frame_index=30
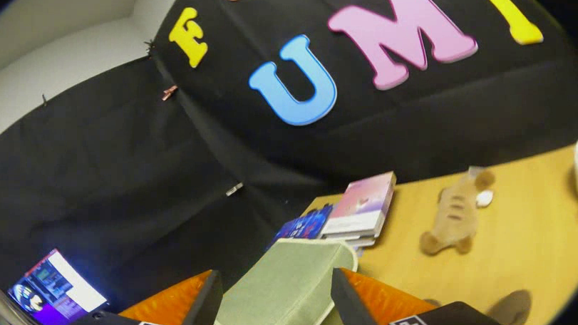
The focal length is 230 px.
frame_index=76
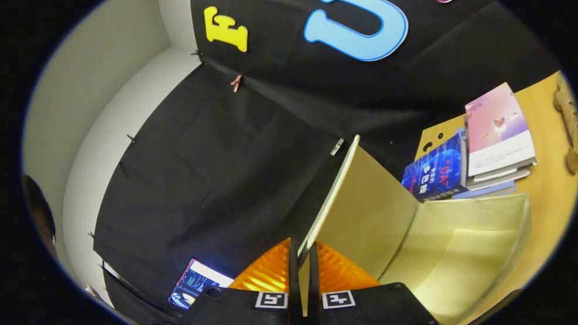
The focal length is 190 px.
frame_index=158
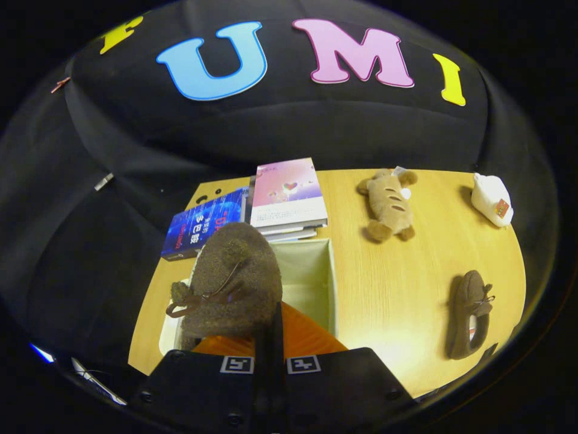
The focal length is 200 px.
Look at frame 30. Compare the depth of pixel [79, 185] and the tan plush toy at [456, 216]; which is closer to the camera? Looks like the tan plush toy at [456, 216].
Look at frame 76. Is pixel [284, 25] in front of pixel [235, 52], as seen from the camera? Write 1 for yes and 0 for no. 1
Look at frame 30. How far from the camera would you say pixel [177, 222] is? Depth: 0.978 m.
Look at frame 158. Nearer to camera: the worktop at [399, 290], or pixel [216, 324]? Pixel [216, 324] is closer.
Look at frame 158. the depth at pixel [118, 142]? Looks like 0.515 m.
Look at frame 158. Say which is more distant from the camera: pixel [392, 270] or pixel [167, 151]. Looks like pixel [167, 151].
